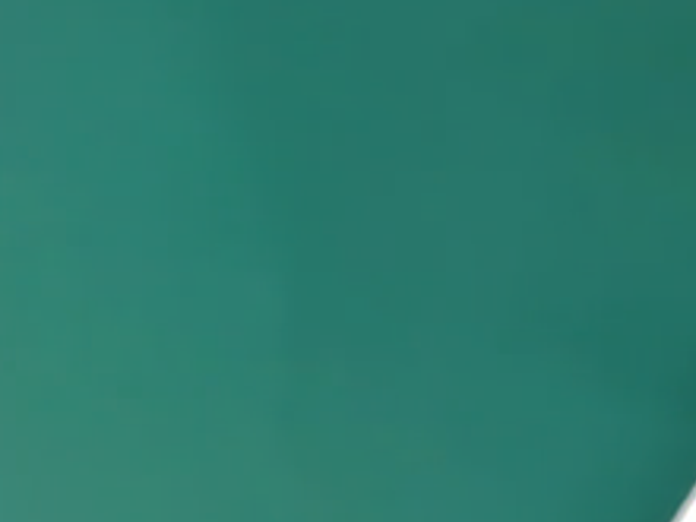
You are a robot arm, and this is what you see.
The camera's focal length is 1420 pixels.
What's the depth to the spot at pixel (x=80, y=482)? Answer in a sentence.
The distance from the camera to the spot at pixel (x=80, y=482) is 354 mm.

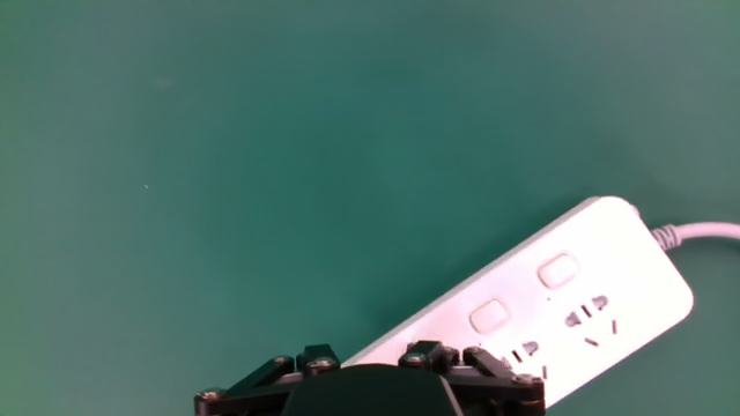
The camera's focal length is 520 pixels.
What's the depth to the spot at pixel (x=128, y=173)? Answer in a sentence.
The distance from the camera to the spot at pixel (x=128, y=173) is 315 mm.

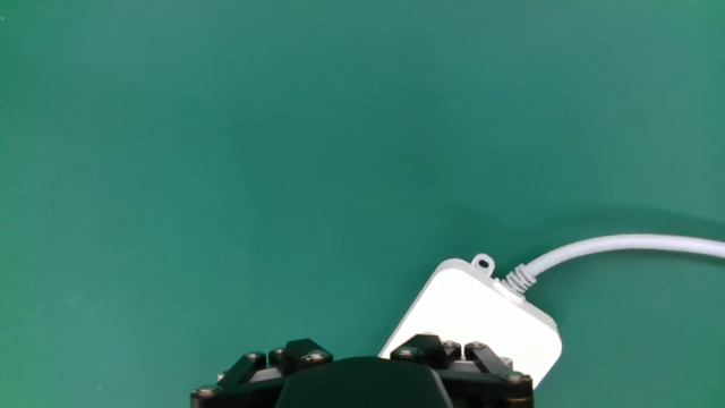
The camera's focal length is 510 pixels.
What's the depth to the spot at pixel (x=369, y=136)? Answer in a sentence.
The distance from the camera to the spot at pixel (x=369, y=136) is 293 mm.

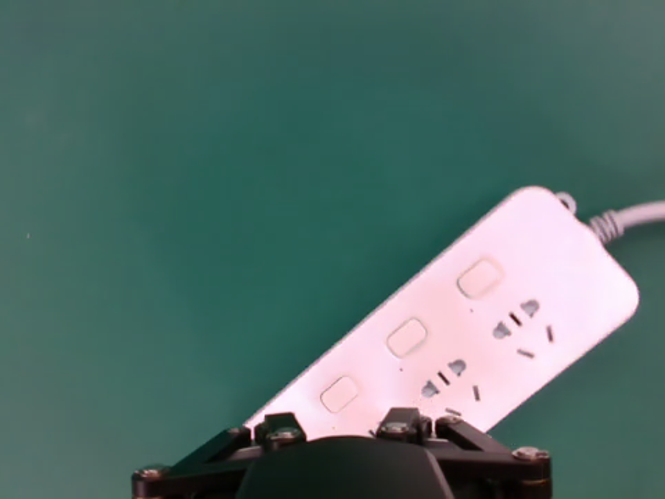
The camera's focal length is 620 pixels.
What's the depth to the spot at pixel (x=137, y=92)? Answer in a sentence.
The distance from the camera to the spot at pixel (x=137, y=92) is 333 mm.

